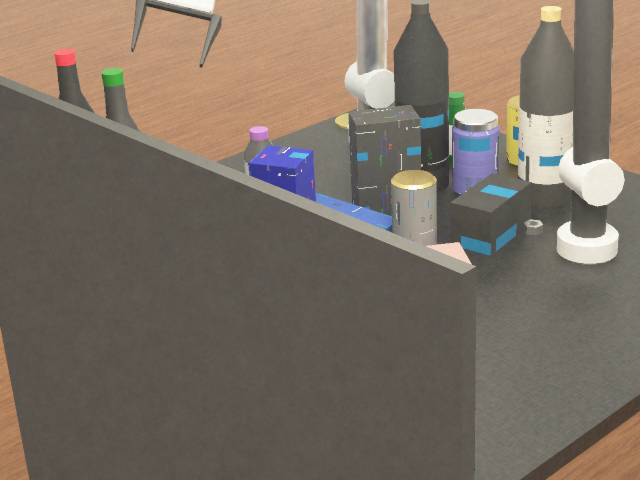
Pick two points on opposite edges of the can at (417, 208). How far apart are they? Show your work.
Real size ≈ 6.4 cm
Edges: (392, 208), (436, 208)
Size in the image = 436 − 392 = 44 px
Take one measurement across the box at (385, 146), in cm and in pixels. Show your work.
Real size ≈ 16.8 cm
Edges: (384, 108), (388, 214)
Size in the image = √((388 − 384)² + (214 − 108)²) = 106 px
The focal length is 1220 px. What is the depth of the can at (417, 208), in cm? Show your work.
Distance from the camera = focal length × real size / size in the image = 1220 × 6.4 / 44 = 177.5 cm
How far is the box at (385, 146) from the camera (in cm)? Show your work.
Distance from the camera = focal length × real size / size in the image = 1220 × 16.8 / 106 = 193.4 cm
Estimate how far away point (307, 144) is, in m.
2.244
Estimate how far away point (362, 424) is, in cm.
133.3
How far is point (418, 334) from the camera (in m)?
1.210
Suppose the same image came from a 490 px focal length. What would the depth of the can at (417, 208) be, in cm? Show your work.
Distance from the camera = focal length × real size / size in the image = 490 × 6.4 / 44 = 71.3 cm
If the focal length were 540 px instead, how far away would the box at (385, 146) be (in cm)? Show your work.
Distance from the camera = focal length × real size / size in the image = 540 × 16.8 / 106 = 85.6 cm
